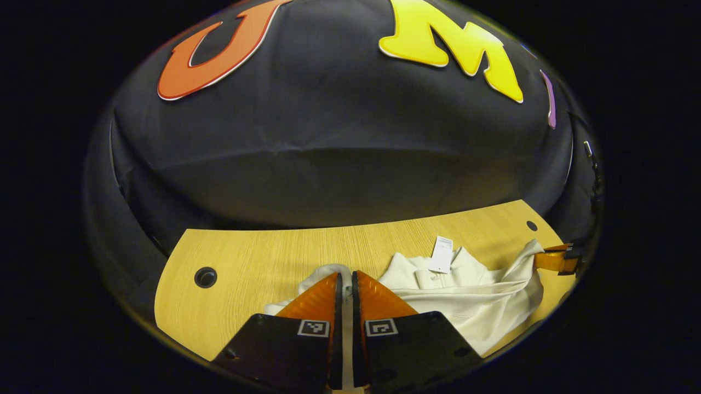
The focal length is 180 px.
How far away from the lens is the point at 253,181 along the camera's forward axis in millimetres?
275

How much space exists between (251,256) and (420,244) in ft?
1.038

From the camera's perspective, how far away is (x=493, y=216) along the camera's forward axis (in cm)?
35.6

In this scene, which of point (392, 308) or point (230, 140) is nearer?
point (392, 308)

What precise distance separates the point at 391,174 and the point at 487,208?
1.148ft

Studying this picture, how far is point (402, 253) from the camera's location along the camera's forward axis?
0.934ft

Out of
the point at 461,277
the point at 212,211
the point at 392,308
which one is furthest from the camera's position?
the point at 212,211

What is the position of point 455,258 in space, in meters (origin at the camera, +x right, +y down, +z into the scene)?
(0.188, 0.114, 0.250)

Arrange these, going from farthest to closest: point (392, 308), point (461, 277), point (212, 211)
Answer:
point (212, 211), point (461, 277), point (392, 308)

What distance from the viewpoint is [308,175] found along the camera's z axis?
0.904ft

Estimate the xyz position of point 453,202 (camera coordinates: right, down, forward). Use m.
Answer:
(0.227, 0.004, 0.332)

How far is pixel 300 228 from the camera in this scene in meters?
0.347

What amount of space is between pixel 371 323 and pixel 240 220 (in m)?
0.359

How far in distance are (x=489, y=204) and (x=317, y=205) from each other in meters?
0.451

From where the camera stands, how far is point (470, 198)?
1.111 feet

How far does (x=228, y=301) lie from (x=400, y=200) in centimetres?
36.7

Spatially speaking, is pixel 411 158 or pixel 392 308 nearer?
pixel 392 308

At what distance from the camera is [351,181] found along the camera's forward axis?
288 millimetres

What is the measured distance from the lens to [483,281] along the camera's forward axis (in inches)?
8.02

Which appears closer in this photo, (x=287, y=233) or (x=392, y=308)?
(x=392, y=308)

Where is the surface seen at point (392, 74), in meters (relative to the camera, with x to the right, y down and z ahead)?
(0.064, -0.206, 0.182)

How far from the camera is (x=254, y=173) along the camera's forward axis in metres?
0.265
